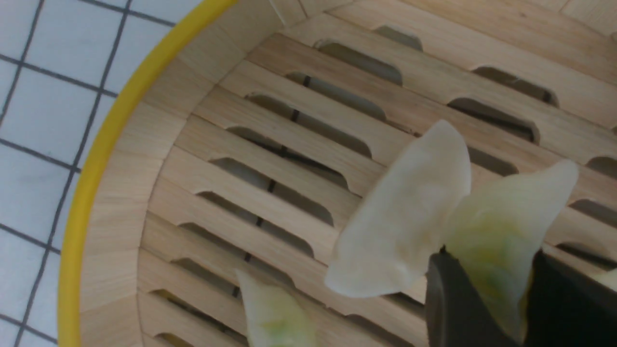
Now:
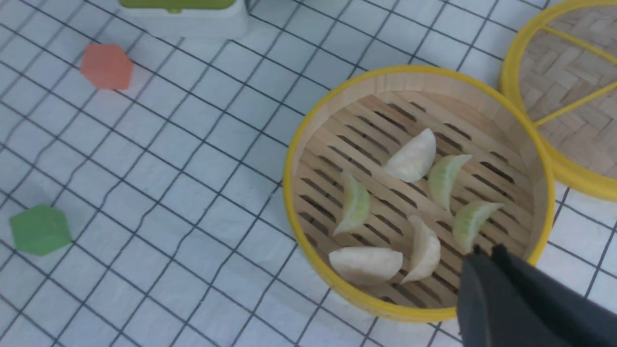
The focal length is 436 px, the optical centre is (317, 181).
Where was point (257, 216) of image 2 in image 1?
out of view
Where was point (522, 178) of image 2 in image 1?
out of view
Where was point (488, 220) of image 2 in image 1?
out of view
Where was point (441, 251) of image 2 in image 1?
out of view
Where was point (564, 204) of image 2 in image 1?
out of view
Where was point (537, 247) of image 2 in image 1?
out of view
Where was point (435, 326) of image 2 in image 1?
out of view
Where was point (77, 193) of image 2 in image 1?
out of view
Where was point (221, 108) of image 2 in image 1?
out of view
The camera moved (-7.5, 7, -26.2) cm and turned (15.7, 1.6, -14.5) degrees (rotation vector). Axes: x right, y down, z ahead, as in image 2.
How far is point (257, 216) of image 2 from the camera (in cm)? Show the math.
Same point in image 1: out of view, so can't triangulate
Depth ≈ 43.4 cm
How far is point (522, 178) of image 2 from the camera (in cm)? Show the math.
Same point in image 1: out of view, so can't triangulate
Depth ≈ 38.0 cm
